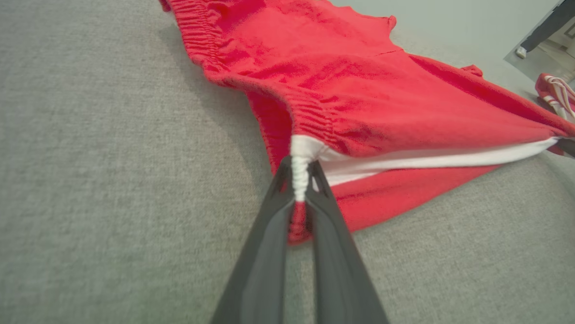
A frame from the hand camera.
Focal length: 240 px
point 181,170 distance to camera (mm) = 117
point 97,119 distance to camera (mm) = 119
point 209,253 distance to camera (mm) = 103
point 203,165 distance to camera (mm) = 121
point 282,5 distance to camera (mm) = 223
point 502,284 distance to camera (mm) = 137
